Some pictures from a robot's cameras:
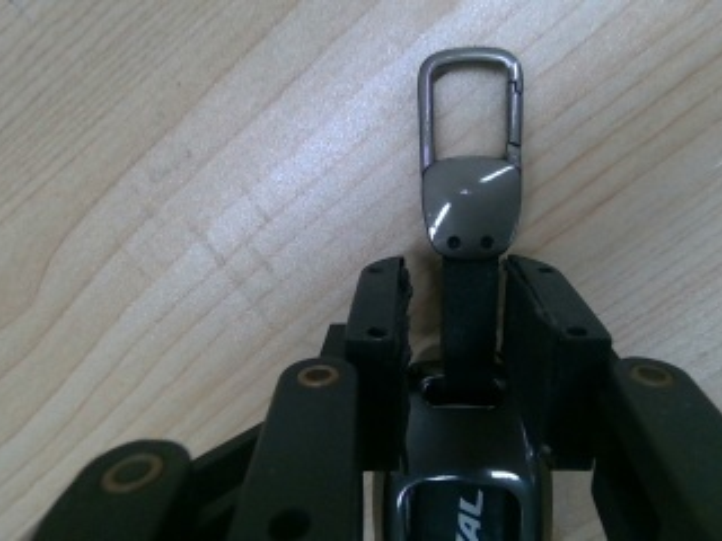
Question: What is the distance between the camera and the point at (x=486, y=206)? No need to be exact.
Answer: Approximately 85 millimeters.

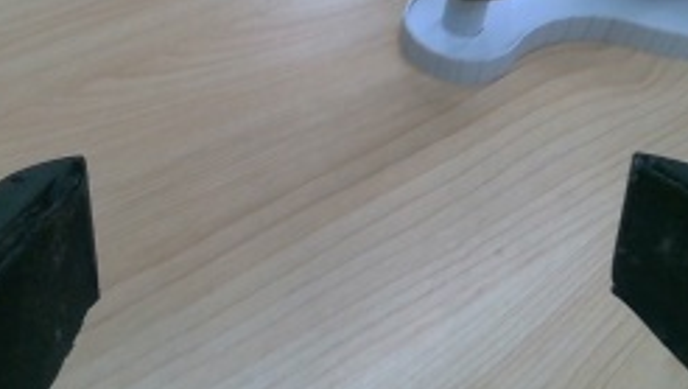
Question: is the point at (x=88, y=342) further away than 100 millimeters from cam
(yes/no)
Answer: Yes.

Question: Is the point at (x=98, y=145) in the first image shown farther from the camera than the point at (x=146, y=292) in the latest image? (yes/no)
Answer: No.

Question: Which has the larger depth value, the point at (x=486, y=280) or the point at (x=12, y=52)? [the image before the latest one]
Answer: The point at (x=12, y=52).

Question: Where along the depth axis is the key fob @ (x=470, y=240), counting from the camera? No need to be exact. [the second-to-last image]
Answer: Approximately 86 millimeters.

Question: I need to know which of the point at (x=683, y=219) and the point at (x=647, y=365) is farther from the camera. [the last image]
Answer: The point at (x=647, y=365).

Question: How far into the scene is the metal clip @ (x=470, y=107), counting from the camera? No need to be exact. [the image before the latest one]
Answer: Approximately 103 millimeters.

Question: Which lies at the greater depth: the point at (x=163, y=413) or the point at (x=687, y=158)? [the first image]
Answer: The point at (x=163, y=413).

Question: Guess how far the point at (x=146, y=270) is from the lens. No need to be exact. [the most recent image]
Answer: Approximately 228 millimeters.

